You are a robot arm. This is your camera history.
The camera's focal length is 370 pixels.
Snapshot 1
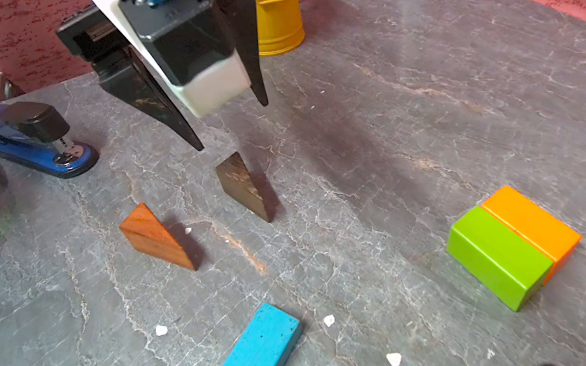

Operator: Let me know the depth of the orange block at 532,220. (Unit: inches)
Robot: 9.3in
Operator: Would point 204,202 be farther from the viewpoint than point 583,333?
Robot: yes
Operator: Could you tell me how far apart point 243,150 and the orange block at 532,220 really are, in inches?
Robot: 10.5in
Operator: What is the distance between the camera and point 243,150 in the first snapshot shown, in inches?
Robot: 15.2in
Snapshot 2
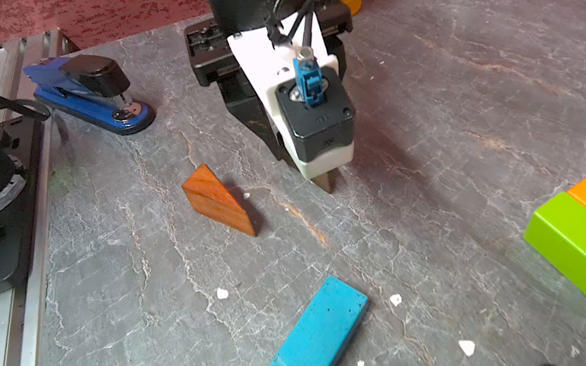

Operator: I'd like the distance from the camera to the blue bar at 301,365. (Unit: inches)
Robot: 8.1in
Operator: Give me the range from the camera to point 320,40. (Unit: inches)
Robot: 8.3in
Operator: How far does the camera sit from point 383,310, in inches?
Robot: 9.0in
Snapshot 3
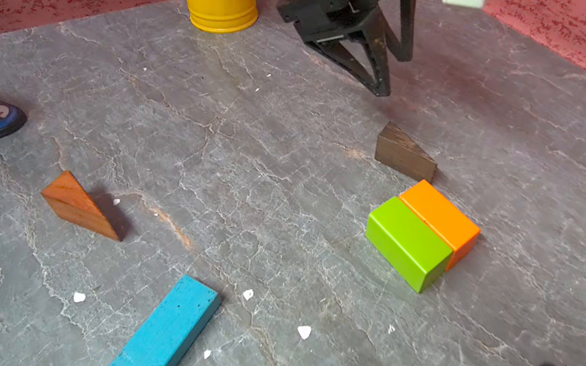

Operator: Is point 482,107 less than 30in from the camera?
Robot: yes
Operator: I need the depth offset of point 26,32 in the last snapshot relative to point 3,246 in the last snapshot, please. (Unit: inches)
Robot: 8.2in
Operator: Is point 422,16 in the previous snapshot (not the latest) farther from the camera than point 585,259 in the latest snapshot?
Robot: yes
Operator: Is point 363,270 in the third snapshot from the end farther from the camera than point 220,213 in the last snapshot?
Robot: no
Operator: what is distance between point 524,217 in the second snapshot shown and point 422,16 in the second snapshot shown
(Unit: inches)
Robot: 11.8in
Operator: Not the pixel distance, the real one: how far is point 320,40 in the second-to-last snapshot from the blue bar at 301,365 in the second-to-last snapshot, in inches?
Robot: 6.7in
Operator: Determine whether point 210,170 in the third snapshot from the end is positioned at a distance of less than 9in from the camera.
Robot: no
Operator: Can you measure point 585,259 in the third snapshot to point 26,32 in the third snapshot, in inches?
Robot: 26.3in
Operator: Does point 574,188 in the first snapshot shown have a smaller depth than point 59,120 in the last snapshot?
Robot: yes
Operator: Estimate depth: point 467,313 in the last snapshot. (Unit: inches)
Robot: 9.9in
